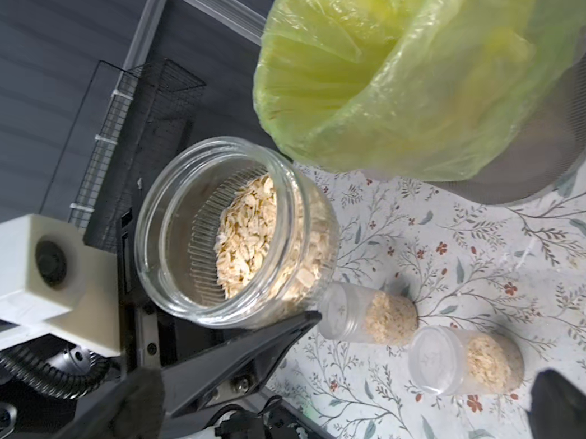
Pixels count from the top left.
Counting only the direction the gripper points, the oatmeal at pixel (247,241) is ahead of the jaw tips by 3.6 inches.
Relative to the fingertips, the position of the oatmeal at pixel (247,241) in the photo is higher.
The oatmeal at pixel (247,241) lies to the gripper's left.
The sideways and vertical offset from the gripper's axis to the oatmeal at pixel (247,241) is 2.1 inches to the left and 0.9 inches down.
